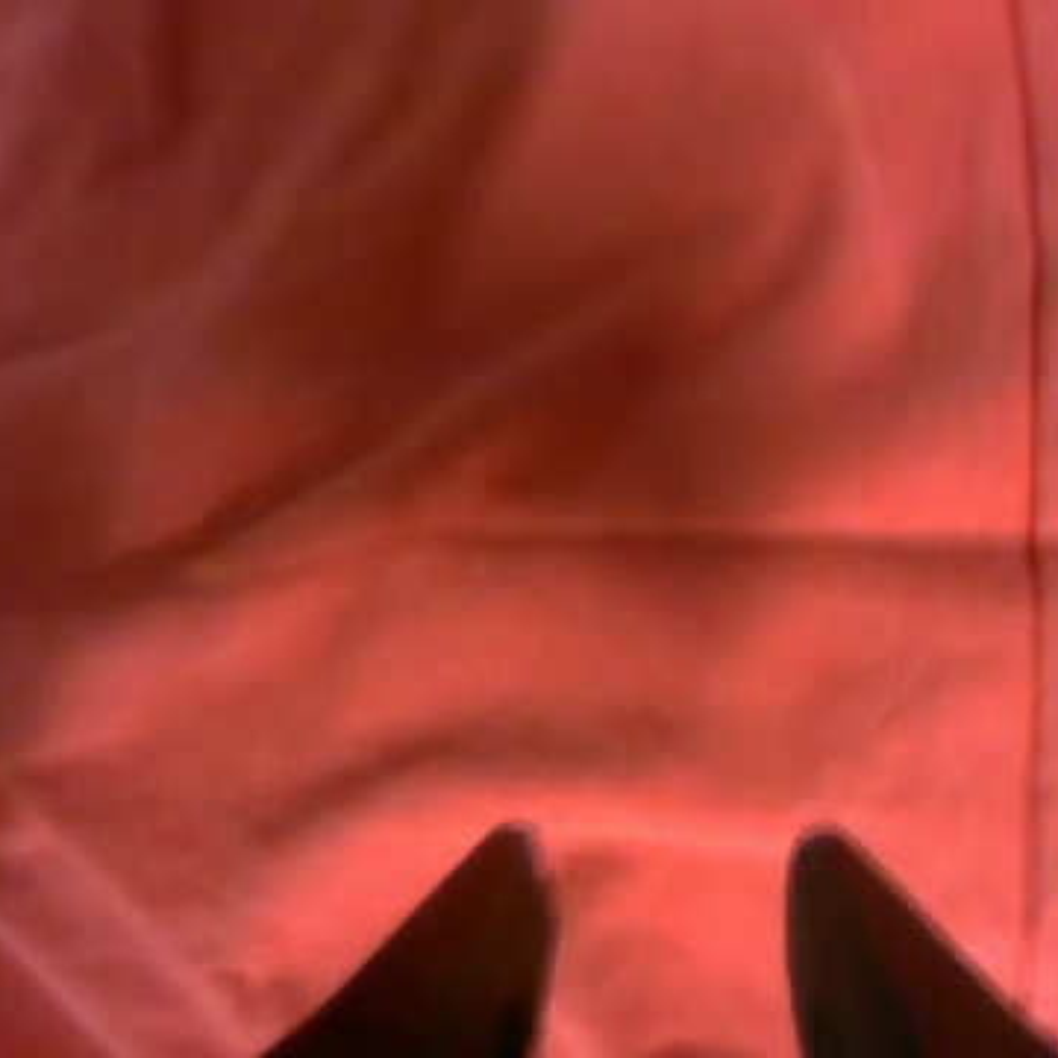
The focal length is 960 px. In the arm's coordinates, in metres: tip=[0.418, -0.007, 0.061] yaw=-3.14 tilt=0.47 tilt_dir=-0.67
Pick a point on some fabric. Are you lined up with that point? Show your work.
Fabric: at (459, 409)
Where the gripper would land: (816, 684)
Gap right in the picture ≈ -0.067 m
Gap up in the picture ≈ 0.044 m
Picture right, in the arm's axes = (cos(yaw), sin(yaw)) = (cos(-3.14), sin(-3.14)) = (-1.000, -0.002)
Picture up, in the arm's axes = (-sin(yaw), cos(yaw)) = (0.002, -1.000)
Move = gap right · picture right + gap up · picture up = -0.067 · (-1.000, -0.002) + 0.044 · (0.002, -1.000) = (0.067, -0.044) m
New position = tip + move = (0.418, -0.007) + (0.067, -0.044) = (0.485, -0.051) m
Length of the move = √(0.067² + (-0.044)²) = 0.080 m
Lined up (within 0.02 m)? 0.080 ≥ 0.02, so no
